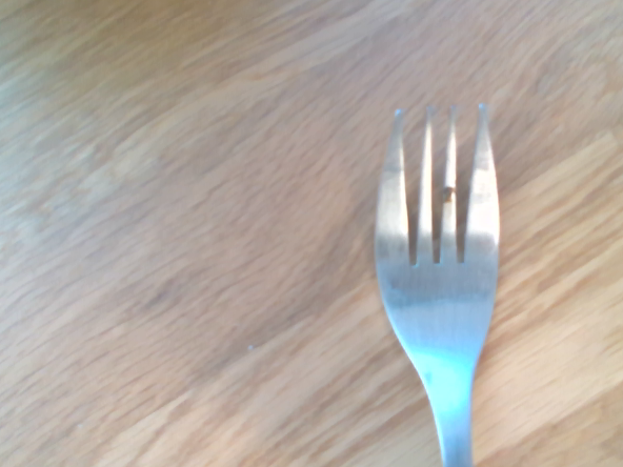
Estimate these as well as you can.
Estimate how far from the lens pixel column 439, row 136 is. Approximately 14.7 cm.
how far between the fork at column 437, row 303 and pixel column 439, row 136 Approximately 3.8 cm.
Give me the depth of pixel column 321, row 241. Approximately 14.6 cm.
